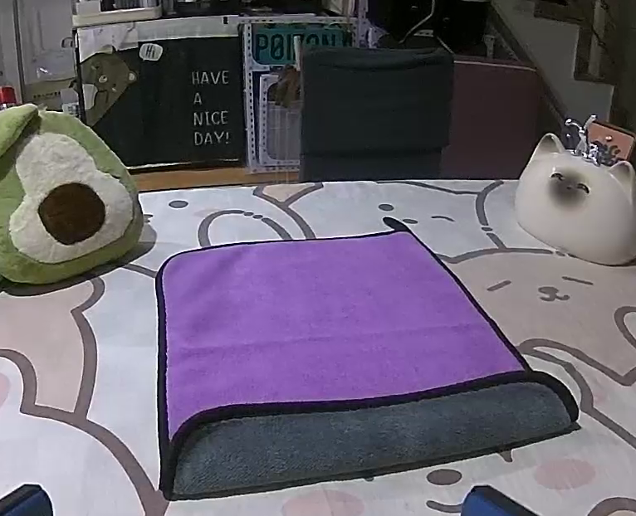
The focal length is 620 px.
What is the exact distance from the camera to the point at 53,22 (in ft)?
7.440

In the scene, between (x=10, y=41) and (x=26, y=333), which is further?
(x=10, y=41)

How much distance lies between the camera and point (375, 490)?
1.204 ft

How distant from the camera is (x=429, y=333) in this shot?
1.714ft

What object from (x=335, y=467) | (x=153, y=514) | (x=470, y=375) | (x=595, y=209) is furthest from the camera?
(x=595, y=209)

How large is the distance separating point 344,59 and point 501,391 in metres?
1.083

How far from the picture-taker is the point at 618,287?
624mm

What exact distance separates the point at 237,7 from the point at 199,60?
0.848 feet

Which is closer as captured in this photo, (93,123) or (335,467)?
(335,467)

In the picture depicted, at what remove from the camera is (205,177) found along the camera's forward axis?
90.78 inches

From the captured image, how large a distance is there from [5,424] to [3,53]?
7.508ft

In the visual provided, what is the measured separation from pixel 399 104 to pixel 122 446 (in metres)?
1.201

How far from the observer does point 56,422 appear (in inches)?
15.89

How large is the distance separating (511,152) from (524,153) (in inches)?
2.54

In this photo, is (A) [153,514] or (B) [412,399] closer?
(A) [153,514]

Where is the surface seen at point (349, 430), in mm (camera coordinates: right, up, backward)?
(21, -108, -380)

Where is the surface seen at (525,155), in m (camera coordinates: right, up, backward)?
(0.786, 0.403, -2.250)

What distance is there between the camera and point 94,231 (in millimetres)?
580

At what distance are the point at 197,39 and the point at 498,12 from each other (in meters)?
1.131

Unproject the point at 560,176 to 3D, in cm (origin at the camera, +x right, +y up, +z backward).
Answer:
(28.2, 10.1, -68.2)

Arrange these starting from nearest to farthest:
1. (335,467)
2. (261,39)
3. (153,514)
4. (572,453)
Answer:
1. (153,514)
2. (335,467)
3. (572,453)
4. (261,39)

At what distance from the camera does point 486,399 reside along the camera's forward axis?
410mm

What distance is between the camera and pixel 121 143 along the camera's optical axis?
88.39 inches
